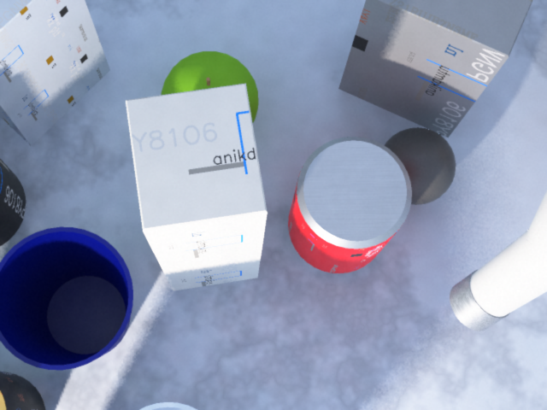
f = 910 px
Check which of the can at pixel column 348, row 203 and the box at pixel column 199, row 184 is farther from the camera.
A) the can B) the box
=> A) the can
Estimate how far from the lens the ball at pixel column 425, row 162 is.
A) 64 centimeters B) 245 centimeters C) 100 centimeters D) 157 centimeters
=> A) 64 centimeters
In this image, which is closer: the surface at column 461, row 56 or the cup at pixel column 63, row 298?
A) the surface at column 461, row 56 B) the cup at pixel column 63, row 298
=> A) the surface at column 461, row 56
Depth to the surface at column 5, row 371, please.
A) 96 centimeters B) 65 centimeters C) 44 centimeters
=> B) 65 centimeters
